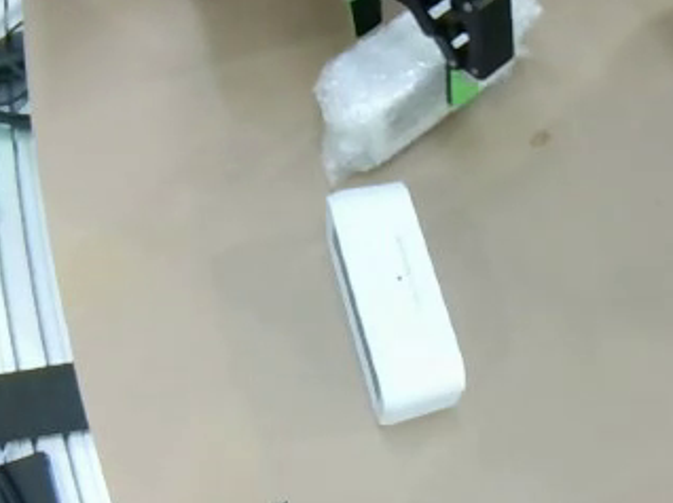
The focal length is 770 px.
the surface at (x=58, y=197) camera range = 53.6 centimetres.
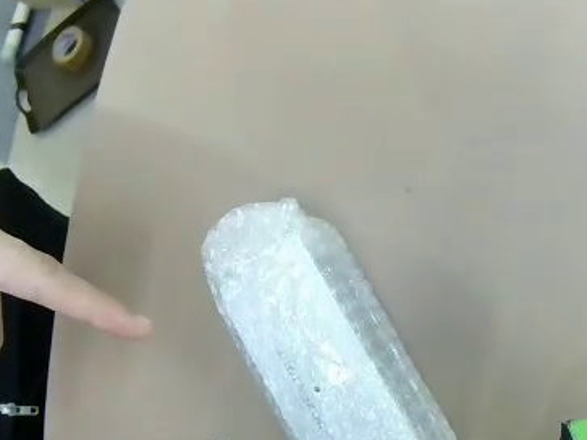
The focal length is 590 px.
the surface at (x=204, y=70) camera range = 36.9 centimetres.
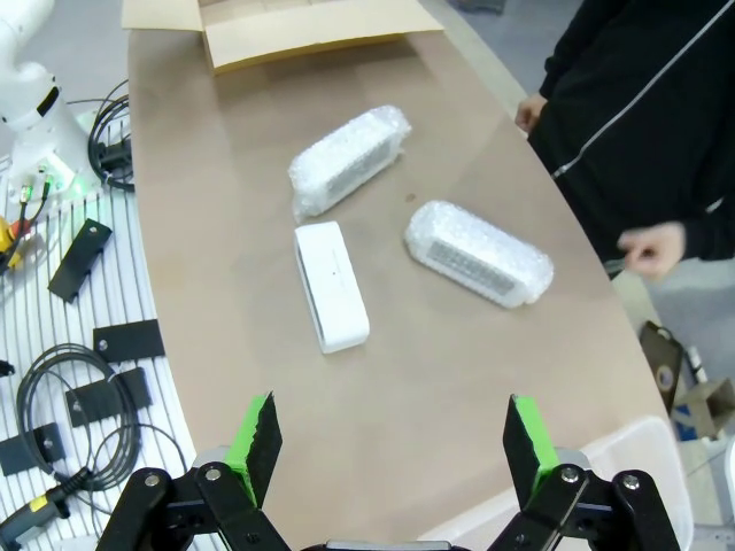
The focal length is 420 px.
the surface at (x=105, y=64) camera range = 171.5 centimetres.
